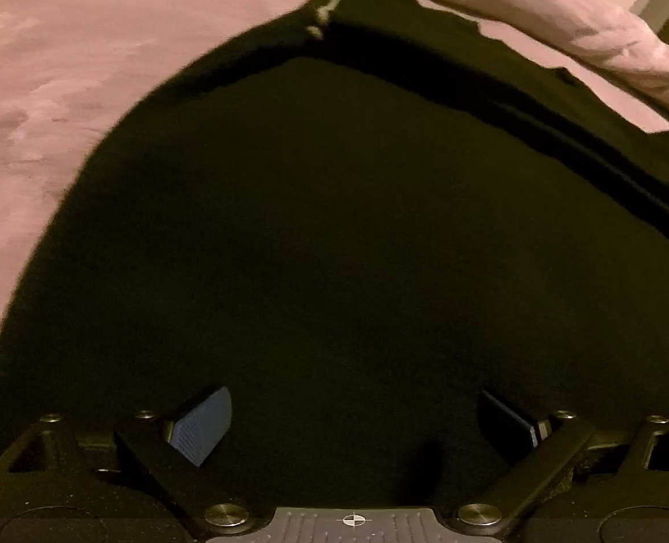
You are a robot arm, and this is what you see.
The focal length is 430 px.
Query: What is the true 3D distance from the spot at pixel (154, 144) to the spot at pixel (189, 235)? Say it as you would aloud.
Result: Fifty-one millimetres
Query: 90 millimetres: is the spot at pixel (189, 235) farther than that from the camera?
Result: Yes
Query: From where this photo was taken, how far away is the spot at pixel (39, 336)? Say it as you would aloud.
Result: One hundred thirty-one millimetres
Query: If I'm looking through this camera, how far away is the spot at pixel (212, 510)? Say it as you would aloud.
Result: Sixty-one millimetres
